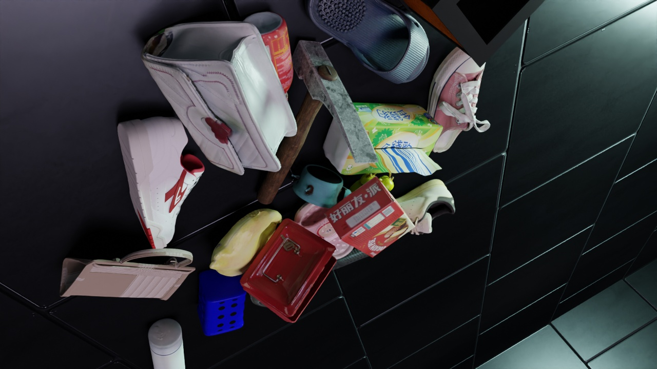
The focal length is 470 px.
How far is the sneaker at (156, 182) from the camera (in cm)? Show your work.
Edge pixels: (137, 119), (163, 248)
Actual size across the line of sight ≈ 19.6 cm
Size in the image = √((163 − 137)² + (248 − 119)²) = 132 px
Distance from the camera = focal length × actual size / size in the image = 470 × 19.6 / 132 = 69.8 cm
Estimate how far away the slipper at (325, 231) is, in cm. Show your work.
Edge pixels: (301, 206), (351, 251)
Actual size across the line of sight ≈ 13.9 cm
Size in the image = √((351 − 301)² + (251 − 206)²) = 67 px
Distance from the camera = focal length × actual size / size in the image = 470 × 13.9 / 67 = 97.5 cm
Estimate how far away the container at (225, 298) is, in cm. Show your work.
Edge pixels: (212, 269), (212, 336)
Actual size across the line of sight ≈ 13.4 cm
Size in the image = 336 − 269 = 67 px
Distance from the camera = focal length × actual size / size in the image = 470 × 13.4 / 67 = 94.0 cm
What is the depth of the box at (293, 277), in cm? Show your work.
Edge pixels: (314, 233), (264, 305)
Actual size across the line of sight ≈ 16.8 cm
Size in the image = √((314 − 264)² + (305 − 233)²) = 88 px
Distance from the camera = focal length × actual size / size in the image = 470 × 16.8 / 88 = 89.7 cm
